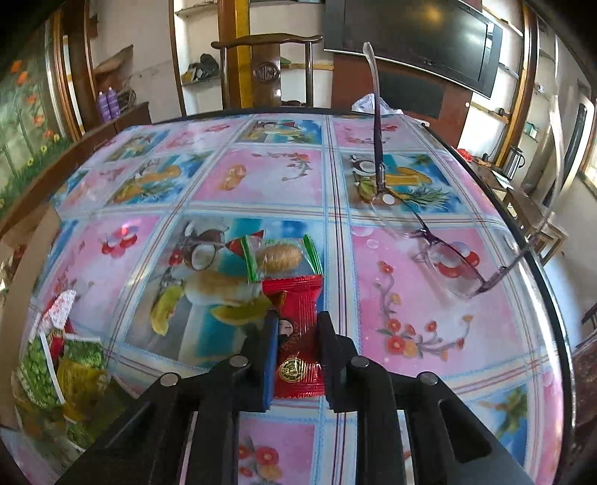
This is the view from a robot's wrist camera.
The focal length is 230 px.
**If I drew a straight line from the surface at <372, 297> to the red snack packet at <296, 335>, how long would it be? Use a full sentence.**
The surface at <372, 297> and the red snack packet at <296, 335> sit about 6.1cm from each other.

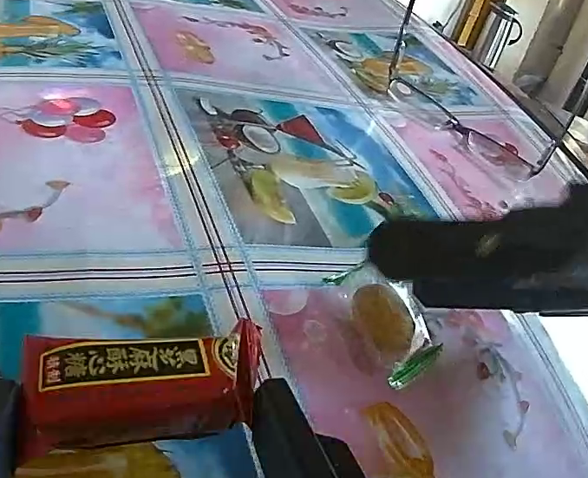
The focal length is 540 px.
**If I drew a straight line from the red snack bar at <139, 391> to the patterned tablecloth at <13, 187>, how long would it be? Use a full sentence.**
The red snack bar at <139, 391> and the patterned tablecloth at <13, 187> sit about 12.8cm from each other.

